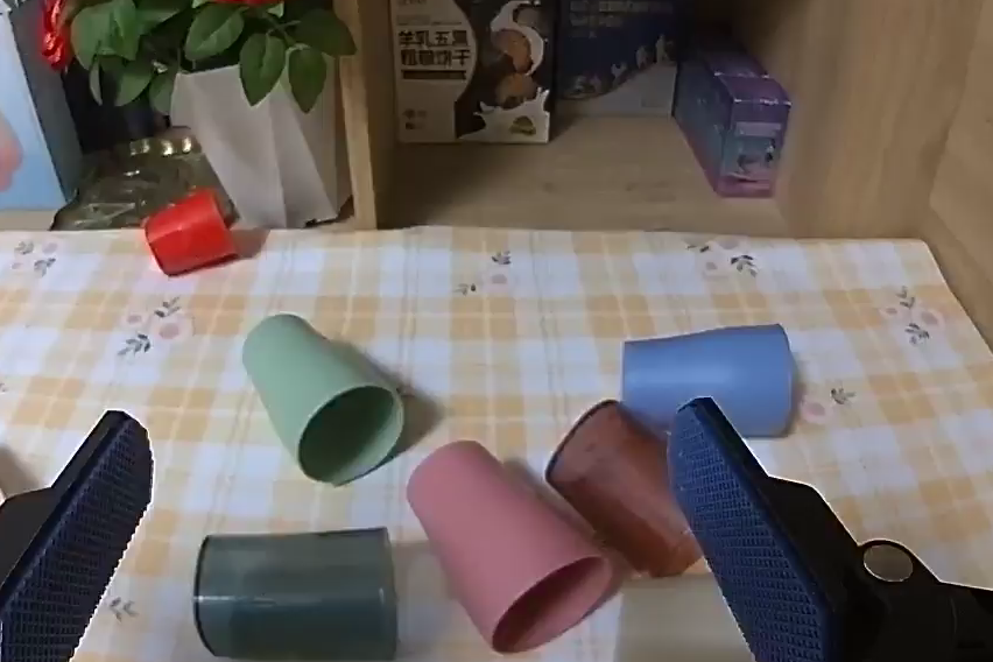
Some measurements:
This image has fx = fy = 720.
Keeping the pink cup located at (528, 576) where it is, which way must the red cup located at (184, 233) be moved to reach it, right or left?

Right

Horizontal position check: is the pink cup located at (528, 576) right or left of the green cup located at (346, 444) in the image?

Right

To reach the blue cup located at (741, 371), which way would the pink cup located at (528, 576) need to slide across the image, right or left?

Right

Which is true of the red cup located at (184, 233) compared with the blue cup located at (741, 371): it is farther from the camera, or it is closer to the camera?

Farther

With the camera as the reference point, is the green cup located at (346, 444) farther or closer than the pink cup located at (528, 576)?

Farther

Is the green cup located at (346, 444) too wide to fit between gripper fingers that open to 40 millimetres?

Yep

The pink cup located at (528, 576) remains still. In the picture, must the green cup located at (346, 444) travel down or up to get to it?

Down

With respect to the red cup located at (184, 233), does the blue cup located at (741, 371) appear down or up in the frame?

Down

